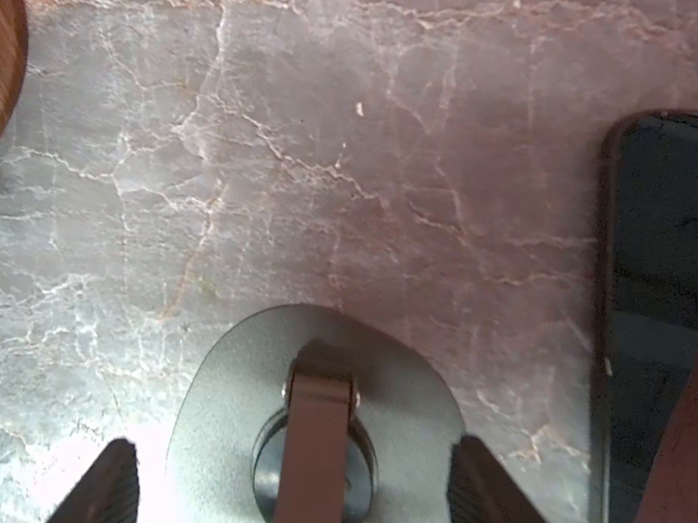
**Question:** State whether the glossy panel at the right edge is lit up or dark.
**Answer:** Dark

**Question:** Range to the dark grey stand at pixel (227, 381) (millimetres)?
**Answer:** 158 mm

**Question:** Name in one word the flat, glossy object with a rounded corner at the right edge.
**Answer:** Phone

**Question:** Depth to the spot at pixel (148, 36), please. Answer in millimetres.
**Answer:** 149 mm

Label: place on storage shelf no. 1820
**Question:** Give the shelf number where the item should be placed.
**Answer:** No. 1820

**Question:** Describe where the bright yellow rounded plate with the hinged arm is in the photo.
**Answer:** The rounded plate with the hinged arm at the bottom centre is grey, not bright yellow.

